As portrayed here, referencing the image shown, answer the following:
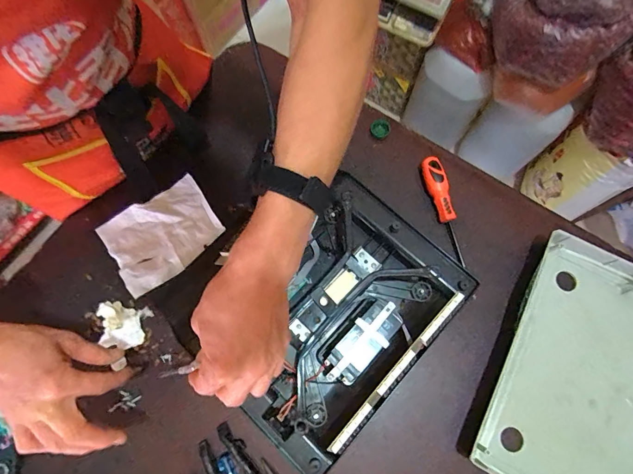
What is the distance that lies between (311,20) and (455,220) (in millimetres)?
390

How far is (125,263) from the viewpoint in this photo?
0.547 meters

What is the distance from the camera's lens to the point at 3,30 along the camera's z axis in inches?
10.40

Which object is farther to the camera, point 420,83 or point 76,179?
point 420,83

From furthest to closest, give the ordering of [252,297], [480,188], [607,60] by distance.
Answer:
[607,60], [480,188], [252,297]

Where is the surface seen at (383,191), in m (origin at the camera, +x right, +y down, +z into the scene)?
(0.109, -0.075, 0.590)

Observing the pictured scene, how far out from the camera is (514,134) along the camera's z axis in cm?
115.9

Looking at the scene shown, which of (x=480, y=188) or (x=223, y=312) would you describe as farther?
(x=480, y=188)

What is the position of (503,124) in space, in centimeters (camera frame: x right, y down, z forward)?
(60.5, -36.7, 117.5)

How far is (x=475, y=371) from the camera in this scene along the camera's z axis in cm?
49.6

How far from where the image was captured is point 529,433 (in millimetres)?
488

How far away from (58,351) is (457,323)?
0.492 meters

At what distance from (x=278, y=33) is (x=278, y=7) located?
9.9cm

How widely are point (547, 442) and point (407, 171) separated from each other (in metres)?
0.430

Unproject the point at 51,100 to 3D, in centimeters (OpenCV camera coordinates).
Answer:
(-26.5, -13.7, 36.2)

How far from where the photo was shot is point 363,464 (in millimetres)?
485

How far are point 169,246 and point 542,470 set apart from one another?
0.607 meters

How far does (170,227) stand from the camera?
565 millimetres

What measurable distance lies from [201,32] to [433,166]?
1.237m

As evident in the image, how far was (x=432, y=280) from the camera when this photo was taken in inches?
20.06

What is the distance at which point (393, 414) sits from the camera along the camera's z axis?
1.653 feet

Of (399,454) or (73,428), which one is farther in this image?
(399,454)

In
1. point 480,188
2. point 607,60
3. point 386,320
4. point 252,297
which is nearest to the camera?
point 252,297
